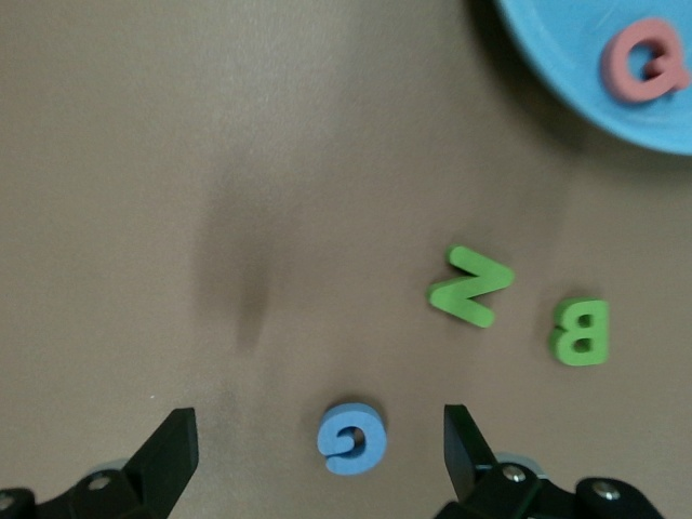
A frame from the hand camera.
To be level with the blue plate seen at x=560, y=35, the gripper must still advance 3 centimetres.
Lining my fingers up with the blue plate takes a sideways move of 10 centimetres to the right.
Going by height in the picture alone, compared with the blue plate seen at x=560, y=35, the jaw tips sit lower.
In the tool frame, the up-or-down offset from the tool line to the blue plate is 15 centimetres up.
